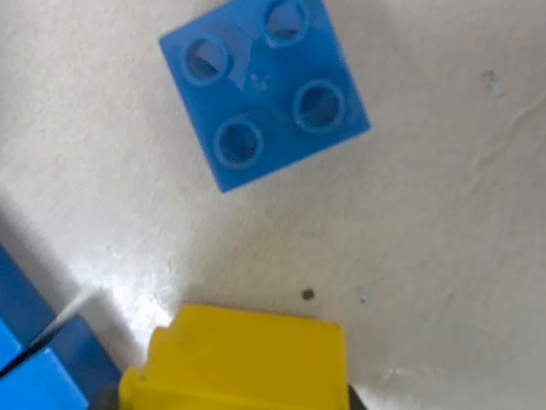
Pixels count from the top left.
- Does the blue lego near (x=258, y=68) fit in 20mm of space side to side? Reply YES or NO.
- NO
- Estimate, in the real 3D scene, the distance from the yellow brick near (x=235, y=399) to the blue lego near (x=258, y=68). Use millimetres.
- 57mm
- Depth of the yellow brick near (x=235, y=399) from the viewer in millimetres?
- 83mm
